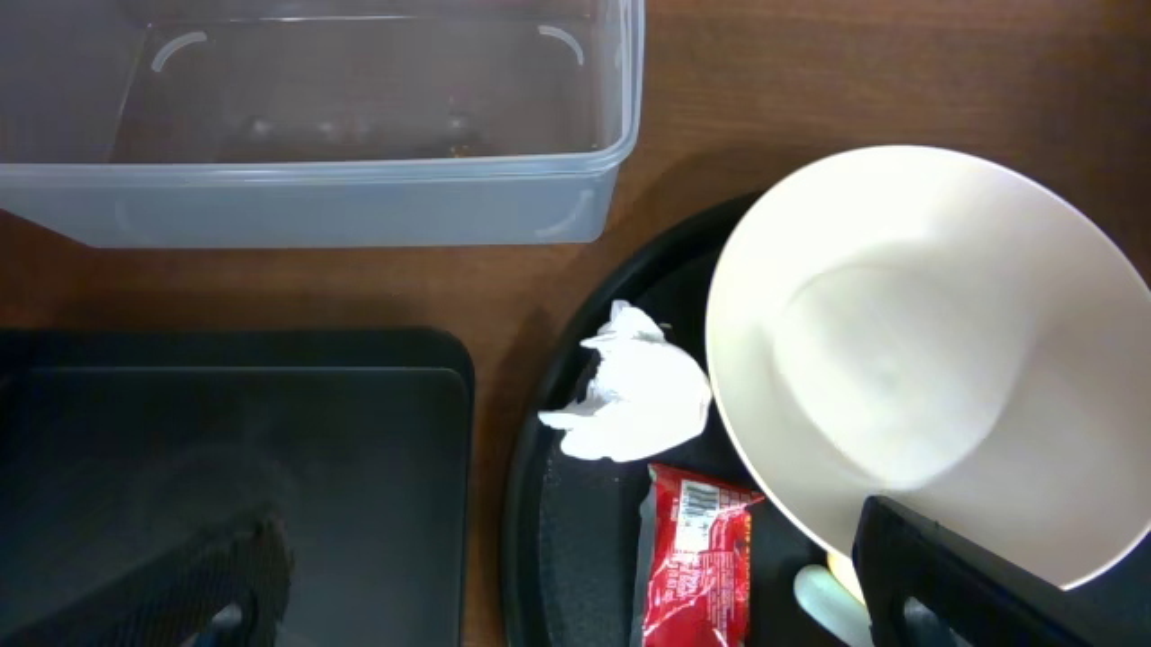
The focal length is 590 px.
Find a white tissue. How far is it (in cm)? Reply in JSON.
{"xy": [641, 412], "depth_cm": 25.8}
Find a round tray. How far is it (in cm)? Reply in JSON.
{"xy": [572, 496], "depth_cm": 28.1}
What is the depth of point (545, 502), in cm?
27.9
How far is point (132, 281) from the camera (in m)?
0.323
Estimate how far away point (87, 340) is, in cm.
30.1
